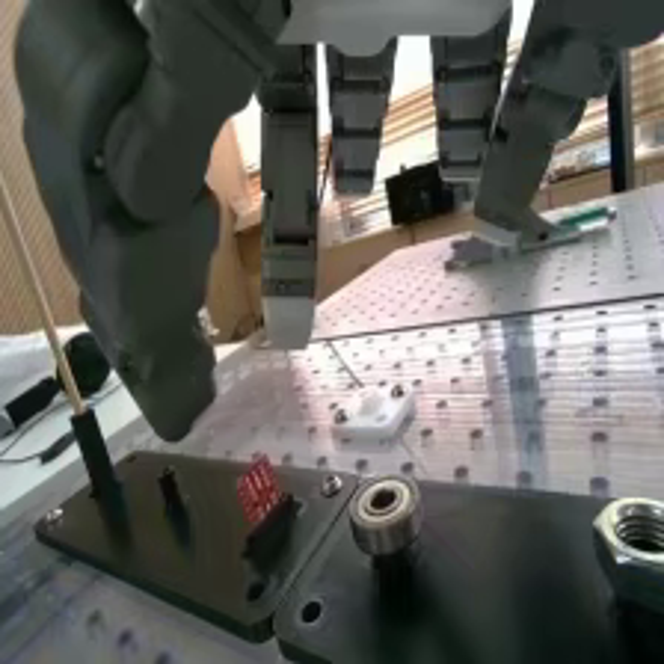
(1) Is it the round metal bearing seen at (386, 511) or the fat hex nut seen at (638, 535) that's farther from the camera?
Solution: round metal bearing
(2) The little red circuit board seen at (259, 493) vs point (401, 315): is the first one nearer the camera? (Y/N)
Solution: Y
(3) Work out how far point (19, 158) is from the camera's viewpoint. I need it in mm. Leave out the unit.
Solution: 2217
(4) What's the as-the-crow-flies distance from the fat hex nut seen at (638, 535) to the small black holder seen at (274, 532), in mm? Leave out the unit.
Solution: 122
(5) Give the depth of the short black peg seen at (173, 493) relative to the camera. I need it in mm. Leave out the unit.
Solution: 208
(6) What's the camera depth reading for the small black holder seen at (274, 532), in mm? Leave out the unit.
Solution: 165
(7) For this image, determine the depth of point (401, 220). I need it in mm. Leave out the unit.
Solution: 2640
(8) Say the depth of point (419, 90). I need it in mm. Leave out the unit.
Solution: 2635
